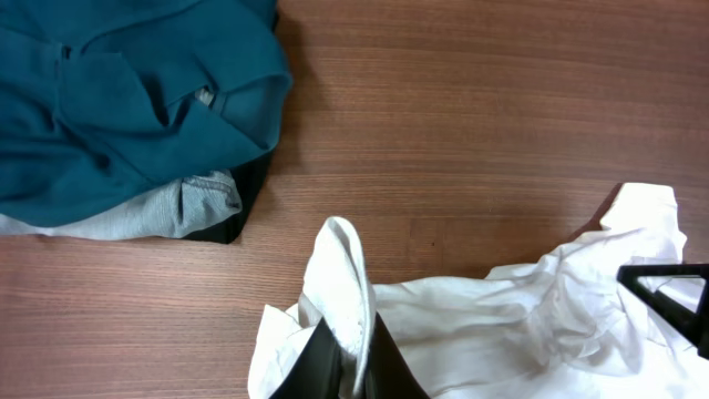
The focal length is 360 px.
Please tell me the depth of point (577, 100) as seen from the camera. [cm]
39.4
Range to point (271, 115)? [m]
0.313
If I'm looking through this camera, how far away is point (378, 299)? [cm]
33.8
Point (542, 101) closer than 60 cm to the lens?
Yep
